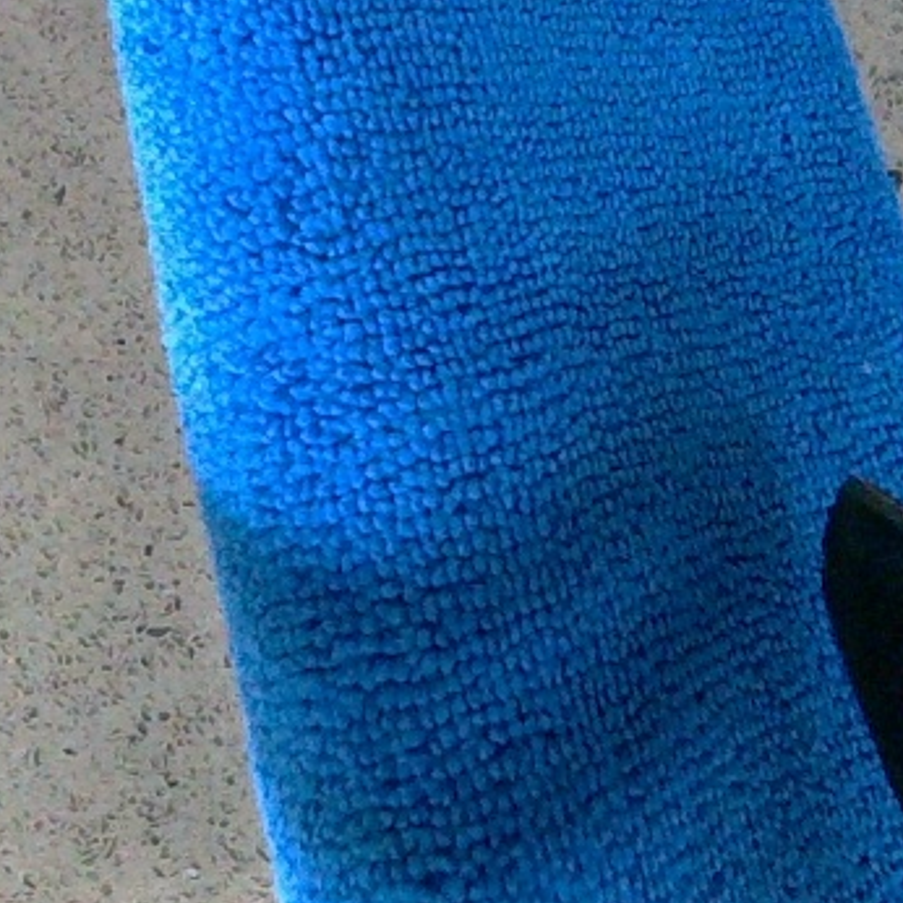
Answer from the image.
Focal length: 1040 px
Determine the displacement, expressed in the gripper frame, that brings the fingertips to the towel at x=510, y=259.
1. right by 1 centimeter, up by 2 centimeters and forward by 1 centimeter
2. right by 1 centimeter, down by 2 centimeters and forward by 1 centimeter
1.
